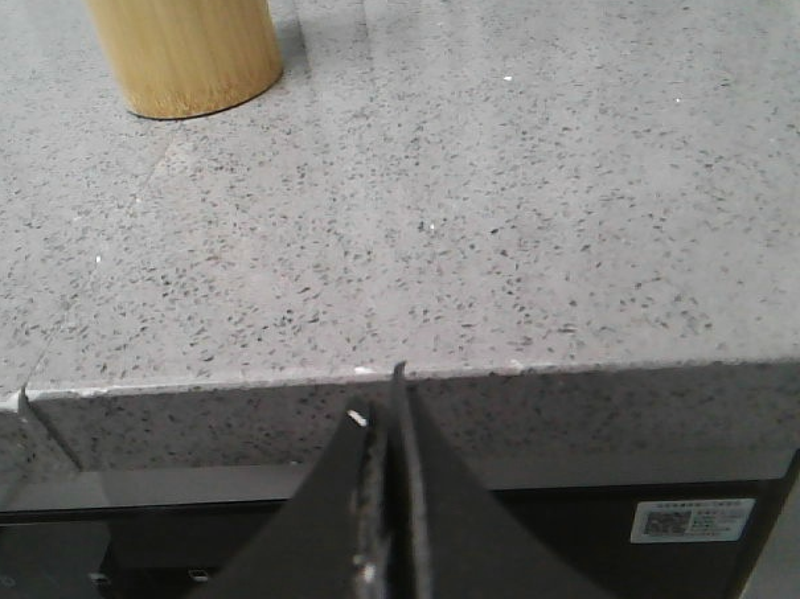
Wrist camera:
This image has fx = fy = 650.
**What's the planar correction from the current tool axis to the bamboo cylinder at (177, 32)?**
left 87 millimeters, then up 66 millimeters

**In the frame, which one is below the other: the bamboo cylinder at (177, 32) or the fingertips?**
the fingertips

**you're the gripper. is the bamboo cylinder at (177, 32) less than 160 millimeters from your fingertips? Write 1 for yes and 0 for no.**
0

